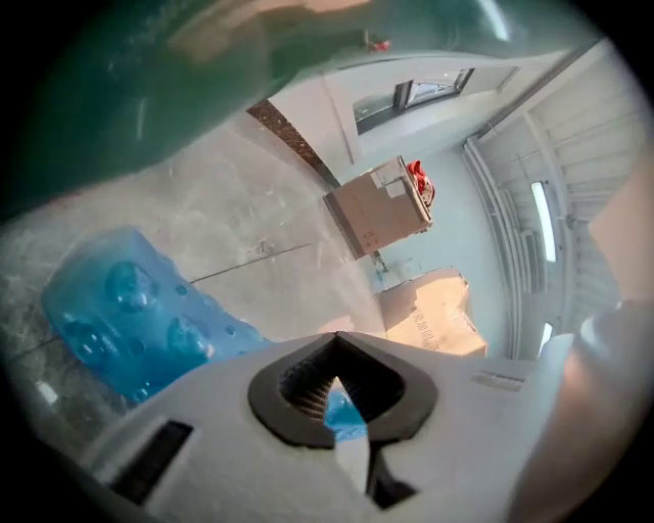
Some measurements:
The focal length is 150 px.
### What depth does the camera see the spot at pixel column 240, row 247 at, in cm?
Roughly 21.8 cm.

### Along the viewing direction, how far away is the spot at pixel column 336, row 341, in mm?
The camera is 95 mm from the spot at pixel column 336, row 341.

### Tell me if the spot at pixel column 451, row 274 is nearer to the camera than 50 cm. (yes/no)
No

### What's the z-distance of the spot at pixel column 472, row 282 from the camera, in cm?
Roughly 245.3 cm.

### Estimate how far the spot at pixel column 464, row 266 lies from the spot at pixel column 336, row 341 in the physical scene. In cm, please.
Around 347.0 cm, point to point.

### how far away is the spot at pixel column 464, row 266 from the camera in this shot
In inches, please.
The depth is 96.2 in.

